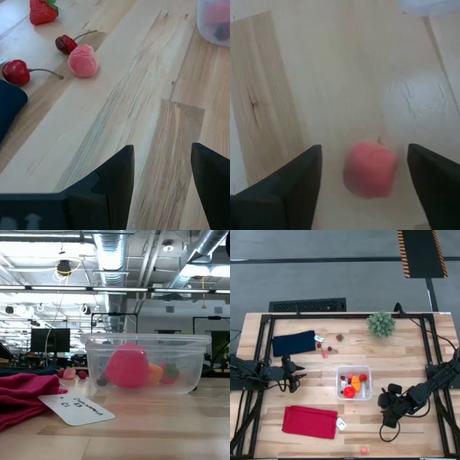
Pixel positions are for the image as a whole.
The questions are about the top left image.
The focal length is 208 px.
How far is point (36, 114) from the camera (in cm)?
18.1
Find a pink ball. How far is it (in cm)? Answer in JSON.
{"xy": [83, 61], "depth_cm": 19.6}
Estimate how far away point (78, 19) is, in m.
0.280
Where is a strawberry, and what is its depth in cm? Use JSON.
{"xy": [43, 10], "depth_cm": 25.8}
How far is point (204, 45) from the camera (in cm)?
24.2
